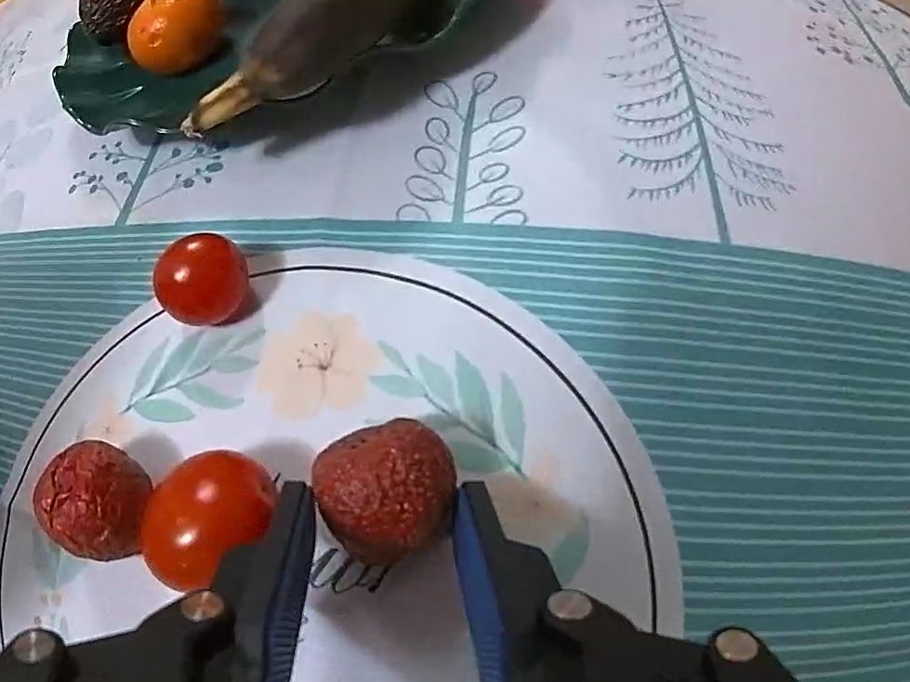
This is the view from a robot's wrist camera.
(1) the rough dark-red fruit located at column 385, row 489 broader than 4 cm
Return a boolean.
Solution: False
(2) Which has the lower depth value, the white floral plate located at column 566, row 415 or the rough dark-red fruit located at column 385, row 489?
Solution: The rough dark-red fruit
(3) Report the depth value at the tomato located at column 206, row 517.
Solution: 11.6 cm
